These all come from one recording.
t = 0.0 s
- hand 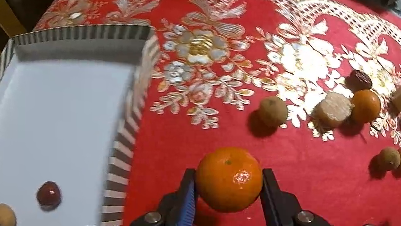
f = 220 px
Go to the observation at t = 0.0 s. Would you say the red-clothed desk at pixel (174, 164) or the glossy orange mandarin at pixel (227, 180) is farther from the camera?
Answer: The red-clothed desk
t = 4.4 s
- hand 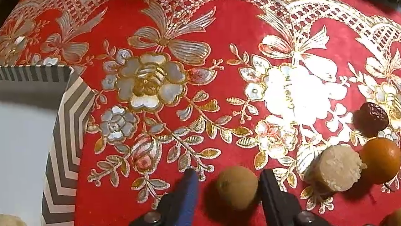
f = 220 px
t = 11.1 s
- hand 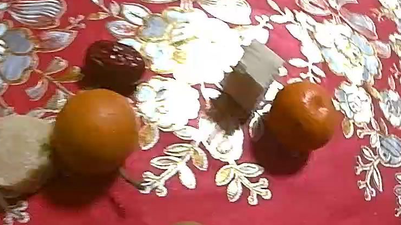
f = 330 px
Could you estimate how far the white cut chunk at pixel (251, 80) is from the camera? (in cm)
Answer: 13.8 cm
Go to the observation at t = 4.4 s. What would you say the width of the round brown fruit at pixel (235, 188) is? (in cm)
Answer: 2.5 cm
